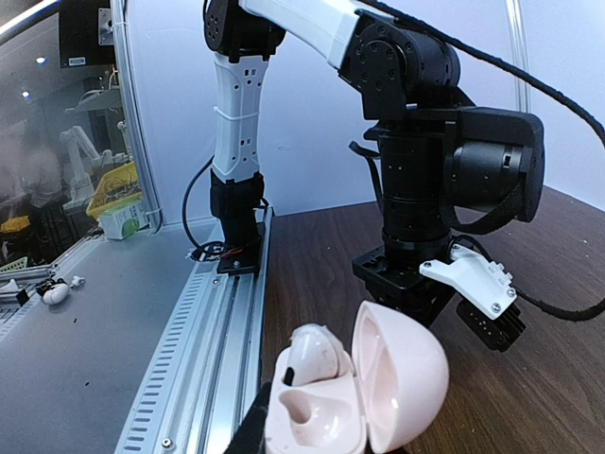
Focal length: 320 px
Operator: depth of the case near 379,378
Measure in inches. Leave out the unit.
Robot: 2.6
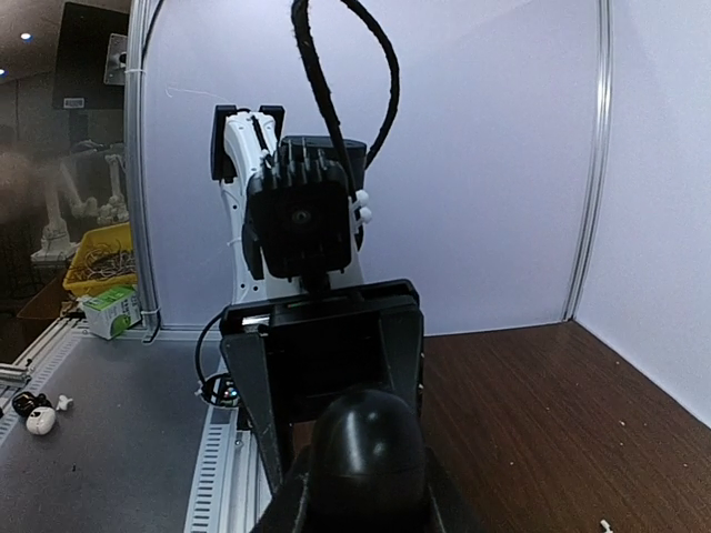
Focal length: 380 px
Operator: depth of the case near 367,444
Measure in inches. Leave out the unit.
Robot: 2.4
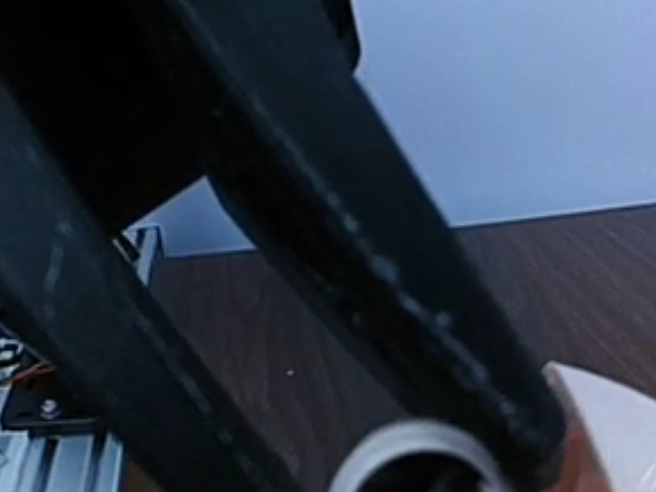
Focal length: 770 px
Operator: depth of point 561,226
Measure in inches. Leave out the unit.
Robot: 26.8
